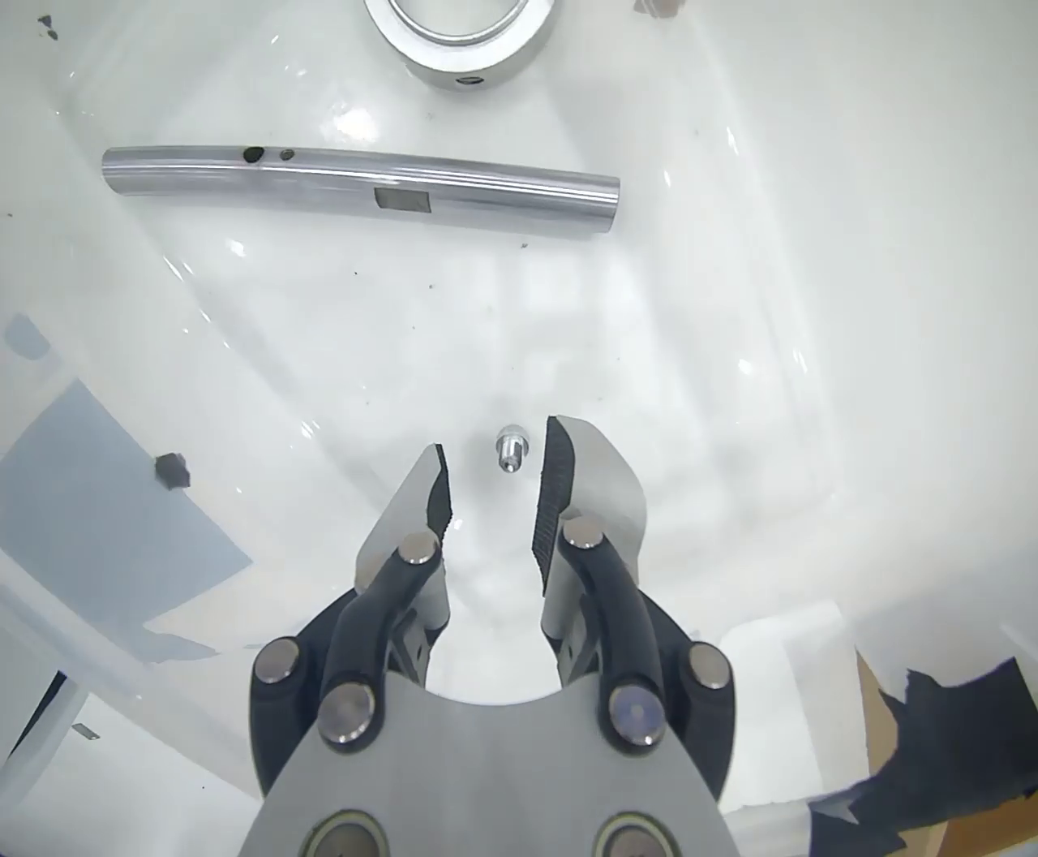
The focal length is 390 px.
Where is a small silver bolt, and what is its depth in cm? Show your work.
Location: (508, 449)
Edge pixels: (512, 425), (512, 472)
Span in pixels = 472 − 425 = 47 px
Physical span ≈ 1.8 cm
Depth = focal length × physical span ÷ span in pixels = 390 × 1.8 ÷ 47 = 14.9 cm
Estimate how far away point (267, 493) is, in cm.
17.1
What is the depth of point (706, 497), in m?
0.164
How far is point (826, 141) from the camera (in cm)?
10.4
